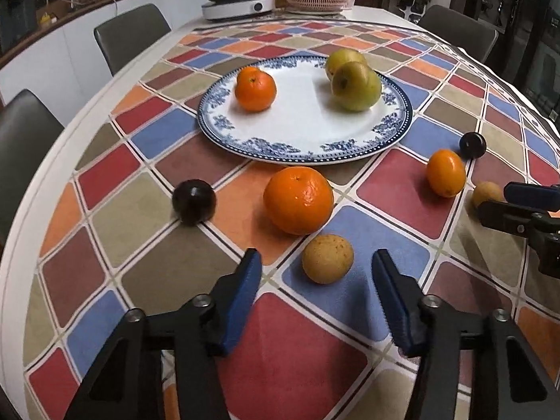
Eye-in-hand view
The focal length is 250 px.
**Question:** Suppose someone exchanges the positions of the dark round fruit at x=193, y=196 and the small yellow fruit at x=327, y=258; where would the dark round fruit at x=193, y=196 sit relative to the small yellow fruit at x=327, y=258 in the photo, right or left?
**Answer:** Right

**Question:** Taking error as where the robot ended minus where it should be, in image x increasing rightward: if it should be at the small yellow fruit at x=327, y=258 but ended at the dark round fruit at x=193, y=196, is the error positive or negative?
**Answer:** Negative

